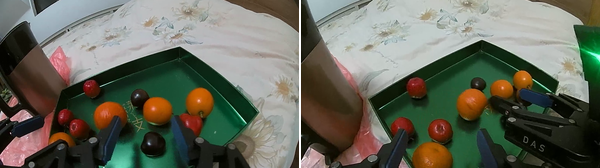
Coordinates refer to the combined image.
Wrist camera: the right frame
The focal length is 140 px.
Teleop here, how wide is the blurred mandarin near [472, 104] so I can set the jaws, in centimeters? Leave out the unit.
3.8
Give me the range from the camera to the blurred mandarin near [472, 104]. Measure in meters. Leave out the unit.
0.168
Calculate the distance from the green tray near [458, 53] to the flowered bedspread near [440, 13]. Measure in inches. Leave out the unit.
12.4
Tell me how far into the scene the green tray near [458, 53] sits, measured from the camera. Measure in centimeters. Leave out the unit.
28.8
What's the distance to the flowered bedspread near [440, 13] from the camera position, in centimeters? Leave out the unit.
48.4
